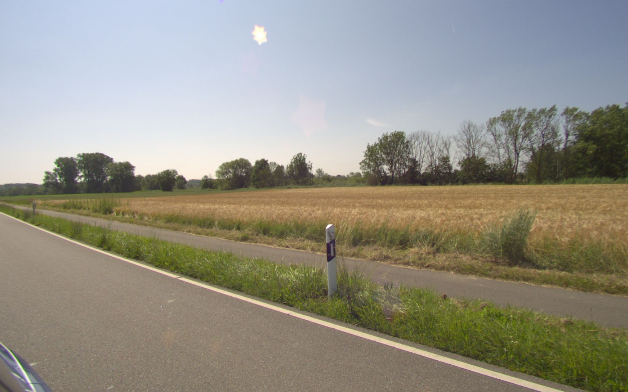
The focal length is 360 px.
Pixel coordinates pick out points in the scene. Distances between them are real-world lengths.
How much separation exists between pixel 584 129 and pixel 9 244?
79.8 m

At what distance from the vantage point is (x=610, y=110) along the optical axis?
2427 inches

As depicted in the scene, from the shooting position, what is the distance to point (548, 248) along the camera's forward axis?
25.5 ft

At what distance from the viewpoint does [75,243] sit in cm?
1143

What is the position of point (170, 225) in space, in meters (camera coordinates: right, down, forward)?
(-6.93, 1.40, 17.27)

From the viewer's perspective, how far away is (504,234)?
307 inches

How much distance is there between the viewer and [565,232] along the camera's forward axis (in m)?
8.74

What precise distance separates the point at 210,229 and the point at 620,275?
13.2m

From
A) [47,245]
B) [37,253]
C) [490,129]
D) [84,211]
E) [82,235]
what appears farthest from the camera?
[490,129]

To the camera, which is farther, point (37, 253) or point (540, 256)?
point (37, 253)

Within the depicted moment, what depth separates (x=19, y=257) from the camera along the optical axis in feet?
28.5

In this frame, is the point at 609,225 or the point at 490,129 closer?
the point at 609,225

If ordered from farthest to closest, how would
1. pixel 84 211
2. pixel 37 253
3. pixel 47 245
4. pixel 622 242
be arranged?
pixel 84 211
pixel 47 245
pixel 37 253
pixel 622 242

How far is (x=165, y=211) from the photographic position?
2266 centimetres

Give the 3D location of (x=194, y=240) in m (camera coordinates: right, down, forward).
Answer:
(-4.35, 1.57, 12.92)

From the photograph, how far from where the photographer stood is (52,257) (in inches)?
348

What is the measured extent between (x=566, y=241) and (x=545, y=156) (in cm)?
7432

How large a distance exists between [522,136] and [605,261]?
70.9 metres

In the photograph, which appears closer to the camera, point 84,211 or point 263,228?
point 263,228

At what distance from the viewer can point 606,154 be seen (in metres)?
62.5

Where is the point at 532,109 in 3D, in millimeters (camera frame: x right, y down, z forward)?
(41818, -16147, 69677)

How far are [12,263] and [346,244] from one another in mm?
8155

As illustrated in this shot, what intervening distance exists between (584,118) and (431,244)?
7035 cm
